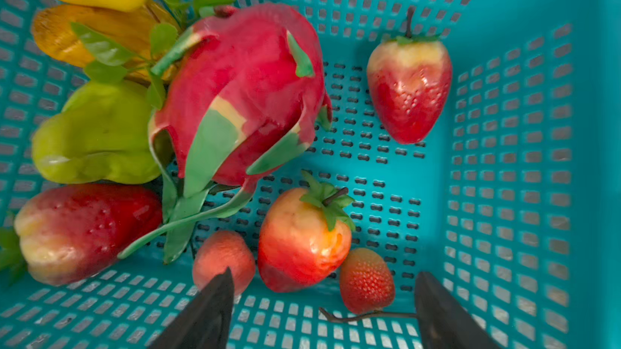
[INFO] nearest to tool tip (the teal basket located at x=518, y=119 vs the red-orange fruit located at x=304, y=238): red-orange fruit
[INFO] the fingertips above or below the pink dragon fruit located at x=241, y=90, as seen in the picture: below
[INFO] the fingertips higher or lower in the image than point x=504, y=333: higher
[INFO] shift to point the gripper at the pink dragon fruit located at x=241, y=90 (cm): left 4, then up 5
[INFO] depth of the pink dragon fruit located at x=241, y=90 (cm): 12
